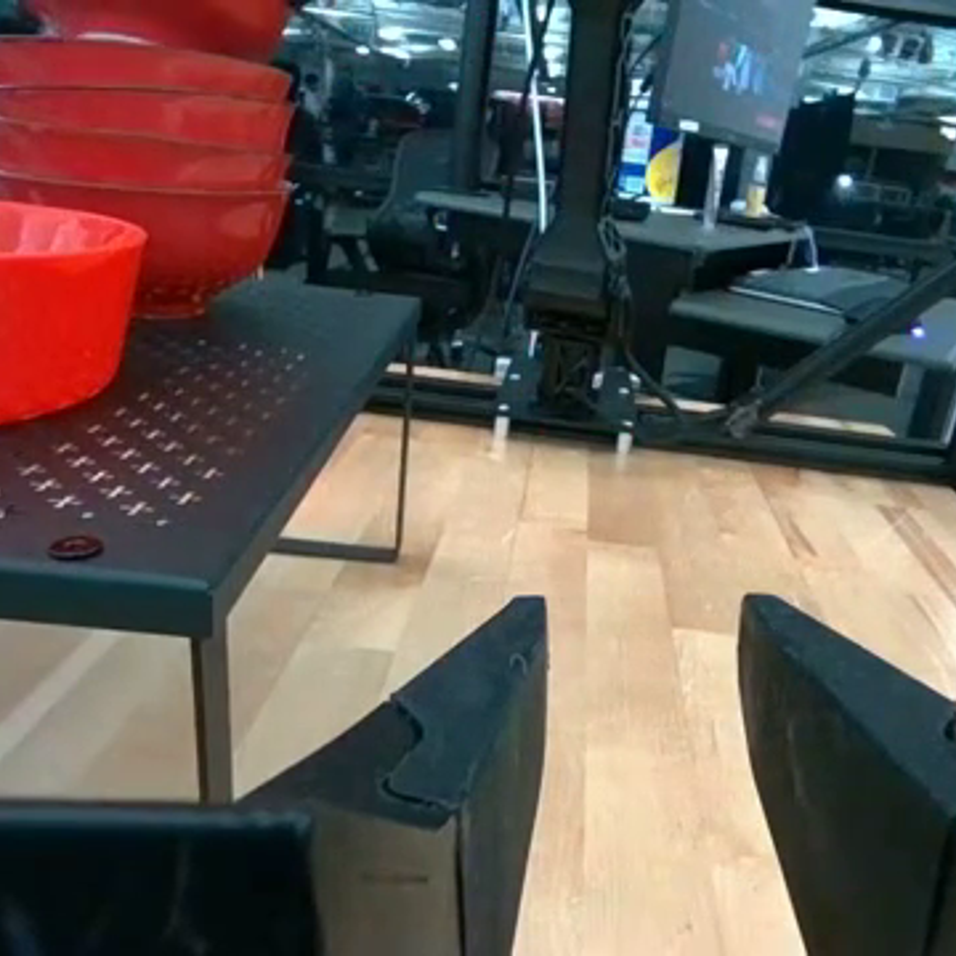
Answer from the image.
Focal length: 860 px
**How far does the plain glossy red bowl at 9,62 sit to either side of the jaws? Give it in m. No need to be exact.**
Left: 0.19 m

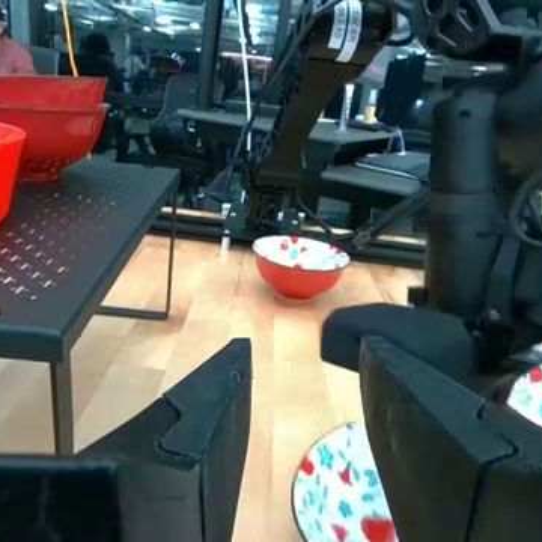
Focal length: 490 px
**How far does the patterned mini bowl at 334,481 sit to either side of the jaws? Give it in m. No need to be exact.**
Right: 0.04 m

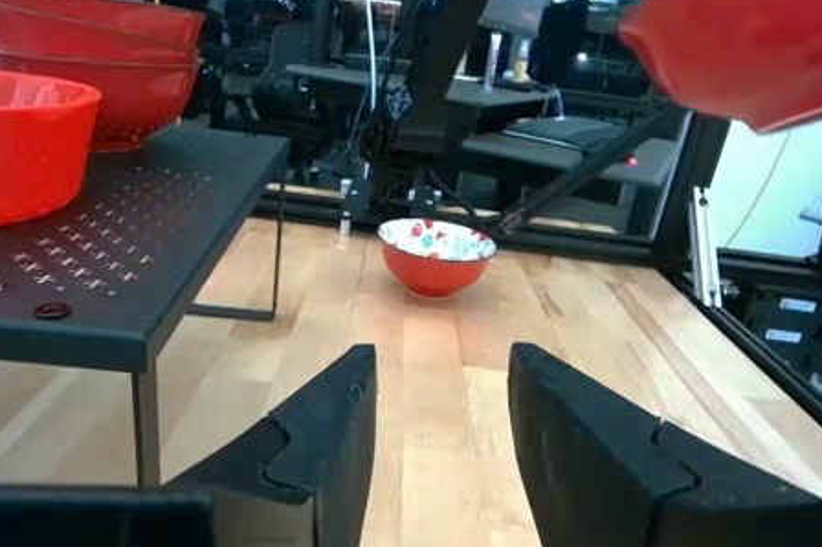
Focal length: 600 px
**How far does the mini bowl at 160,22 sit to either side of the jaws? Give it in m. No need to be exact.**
Left: 0.14 m

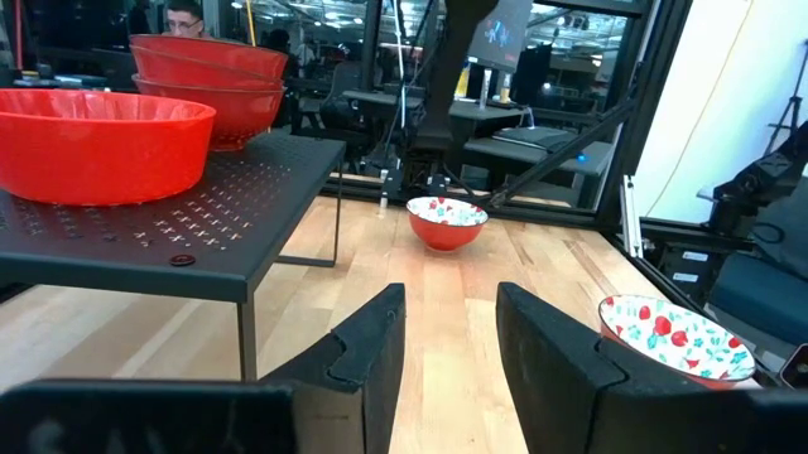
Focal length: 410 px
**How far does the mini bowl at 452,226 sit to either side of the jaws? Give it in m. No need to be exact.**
Right: 0.05 m

